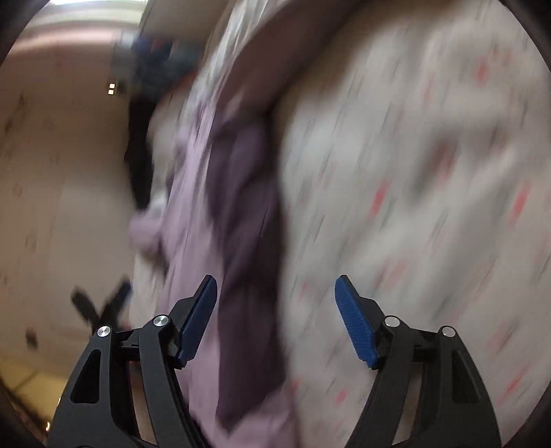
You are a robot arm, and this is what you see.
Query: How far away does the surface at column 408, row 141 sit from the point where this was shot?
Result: around 9.5 cm
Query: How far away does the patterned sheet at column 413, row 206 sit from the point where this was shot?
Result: around 9.2 cm
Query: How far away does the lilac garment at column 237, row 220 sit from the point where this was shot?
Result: around 20.1 cm
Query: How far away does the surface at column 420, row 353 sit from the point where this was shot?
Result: around 5.6 cm
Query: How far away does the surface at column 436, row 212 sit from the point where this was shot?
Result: around 8.3 cm
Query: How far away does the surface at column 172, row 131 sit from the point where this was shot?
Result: around 78.9 cm
